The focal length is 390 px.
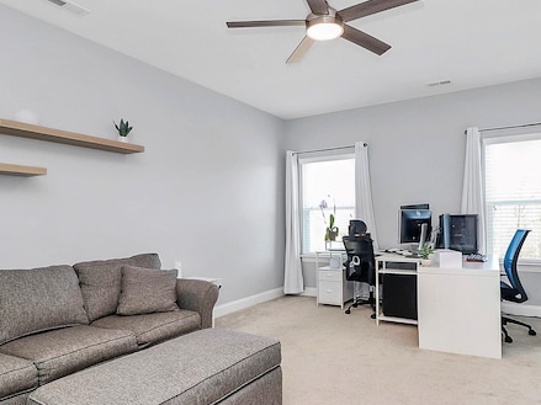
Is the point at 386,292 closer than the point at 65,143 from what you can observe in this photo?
No

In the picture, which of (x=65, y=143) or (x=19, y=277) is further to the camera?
(x=65, y=143)

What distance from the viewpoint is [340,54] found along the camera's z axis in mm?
3804

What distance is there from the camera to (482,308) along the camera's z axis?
309cm

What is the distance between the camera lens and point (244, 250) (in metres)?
5.28

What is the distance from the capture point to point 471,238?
4.23 m

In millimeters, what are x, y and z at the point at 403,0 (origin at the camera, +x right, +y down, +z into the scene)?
(772, -1159, 2248)

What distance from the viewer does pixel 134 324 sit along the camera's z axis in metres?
2.82

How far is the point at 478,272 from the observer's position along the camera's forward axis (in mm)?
3097

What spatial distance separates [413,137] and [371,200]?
3.31 feet

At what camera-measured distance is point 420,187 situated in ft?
16.6

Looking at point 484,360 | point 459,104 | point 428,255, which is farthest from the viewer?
point 459,104

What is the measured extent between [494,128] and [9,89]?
15.9 feet

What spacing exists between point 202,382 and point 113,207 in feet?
7.84

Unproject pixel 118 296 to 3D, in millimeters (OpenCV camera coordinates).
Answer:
(-1178, 741, 3134)

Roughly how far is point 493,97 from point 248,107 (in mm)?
3149

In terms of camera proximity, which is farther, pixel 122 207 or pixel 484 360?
pixel 122 207

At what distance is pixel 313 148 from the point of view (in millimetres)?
5981

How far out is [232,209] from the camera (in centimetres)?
512

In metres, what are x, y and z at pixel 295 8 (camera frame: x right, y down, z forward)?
(0.20, -1.47, 3.03)

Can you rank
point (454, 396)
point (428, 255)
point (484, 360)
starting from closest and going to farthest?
point (454, 396), point (484, 360), point (428, 255)

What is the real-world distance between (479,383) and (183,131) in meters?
3.75

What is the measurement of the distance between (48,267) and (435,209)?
424 cm
